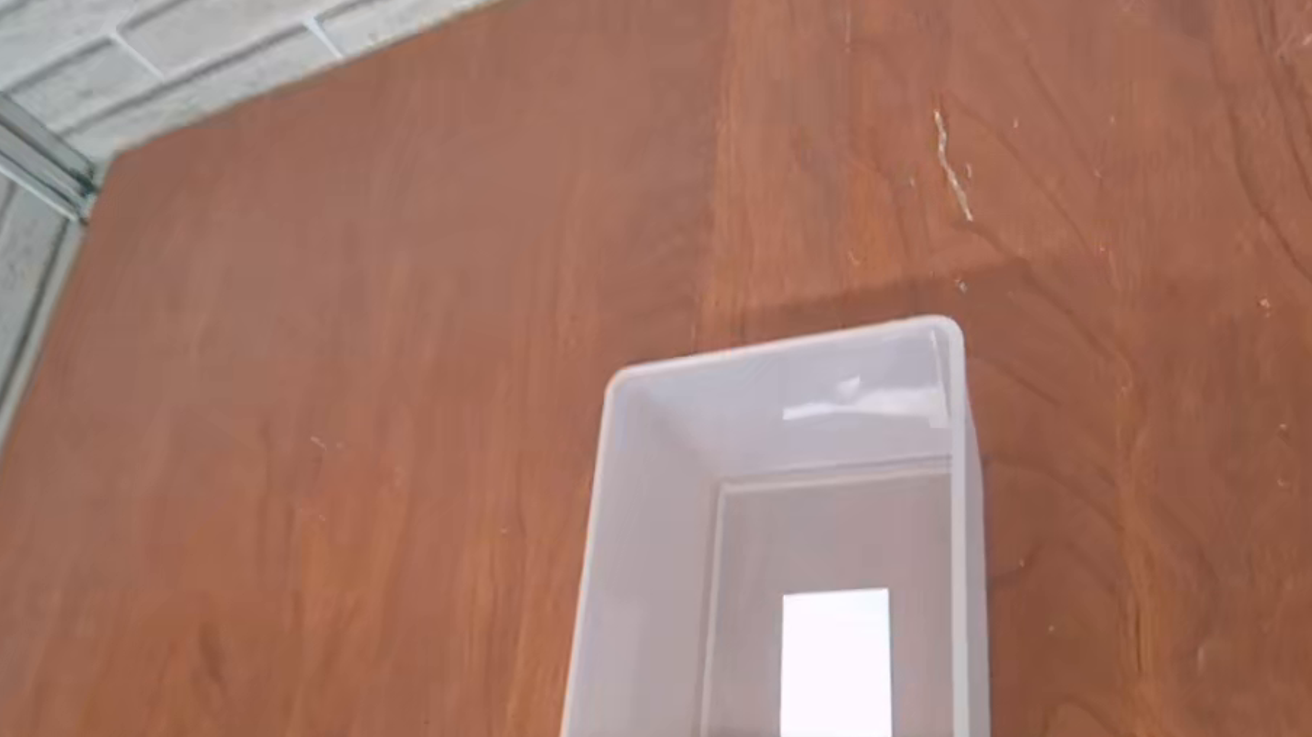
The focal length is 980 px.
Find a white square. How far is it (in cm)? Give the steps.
Pixel: (839, 621)
Endpoints: (781, 664), (890, 664)
Apparent span = 890 - 781 = 109 px
Actual span ≈ 3.5 cm
Distance from the camera = focal length × actual span / apparent span = 980 × 3.5 / 109 = 31.5 cm
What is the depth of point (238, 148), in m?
0.68
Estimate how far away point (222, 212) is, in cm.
65.8
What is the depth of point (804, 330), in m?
0.38
